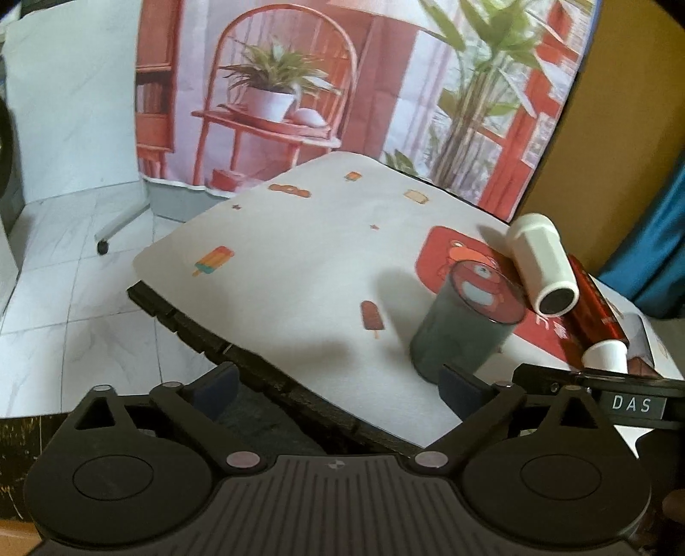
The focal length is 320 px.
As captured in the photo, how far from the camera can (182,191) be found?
99.1 centimetres

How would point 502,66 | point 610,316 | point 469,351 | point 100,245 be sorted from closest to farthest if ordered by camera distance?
1. point 469,351
2. point 610,316
3. point 502,66
4. point 100,245

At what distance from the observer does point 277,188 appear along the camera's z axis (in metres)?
0.440

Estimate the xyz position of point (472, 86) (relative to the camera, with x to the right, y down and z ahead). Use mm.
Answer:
(314, -473, 584)

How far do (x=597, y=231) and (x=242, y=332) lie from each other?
0.750 meters

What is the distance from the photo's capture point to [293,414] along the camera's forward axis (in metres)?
0.227

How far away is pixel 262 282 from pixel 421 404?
18.1 cm

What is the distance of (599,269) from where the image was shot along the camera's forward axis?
550 mm

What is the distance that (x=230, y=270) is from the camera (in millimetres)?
298

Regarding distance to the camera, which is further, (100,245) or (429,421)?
(100,245)

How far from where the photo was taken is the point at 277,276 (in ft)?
1.013

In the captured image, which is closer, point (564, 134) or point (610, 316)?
point (610, 316)

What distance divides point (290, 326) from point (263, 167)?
72.6cm

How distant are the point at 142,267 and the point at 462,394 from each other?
0.292 m

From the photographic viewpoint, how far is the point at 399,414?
23.2 cm

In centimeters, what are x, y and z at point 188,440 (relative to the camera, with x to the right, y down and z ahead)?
(-3.7, 3.8, 6.7)

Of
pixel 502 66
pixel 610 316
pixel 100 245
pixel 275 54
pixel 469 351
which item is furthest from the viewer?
pixel 100 245

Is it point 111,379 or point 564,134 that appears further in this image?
point 111,379

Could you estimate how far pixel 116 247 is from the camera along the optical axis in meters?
0.958

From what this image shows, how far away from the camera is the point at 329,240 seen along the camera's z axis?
1.226ft

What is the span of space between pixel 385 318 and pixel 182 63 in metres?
0.928

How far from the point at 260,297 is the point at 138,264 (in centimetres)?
12.9

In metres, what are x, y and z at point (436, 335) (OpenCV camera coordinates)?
(0.076, 0.035, 0.237)
